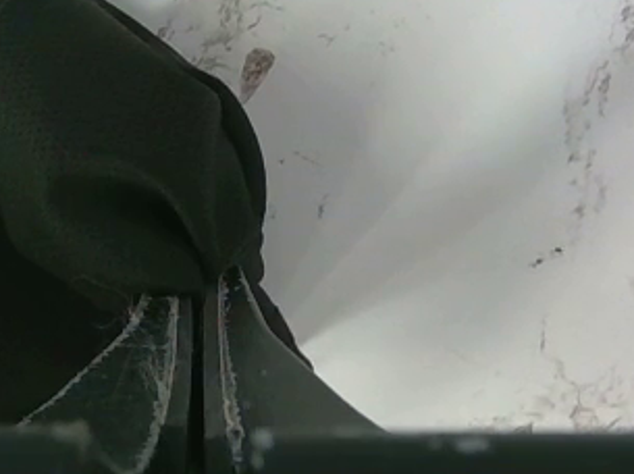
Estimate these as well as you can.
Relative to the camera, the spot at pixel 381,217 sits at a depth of 0.226 m.
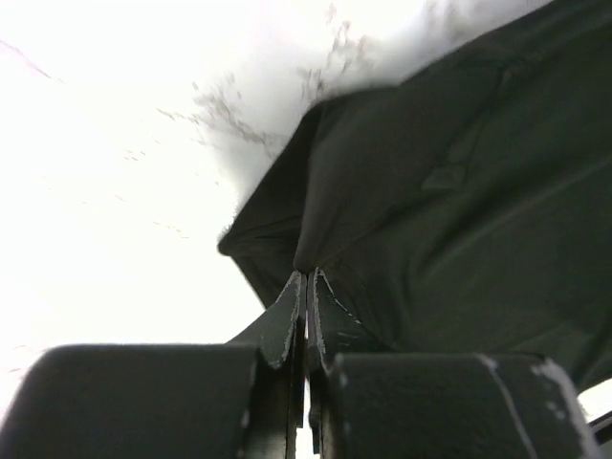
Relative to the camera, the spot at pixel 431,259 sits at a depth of 0.320 m.
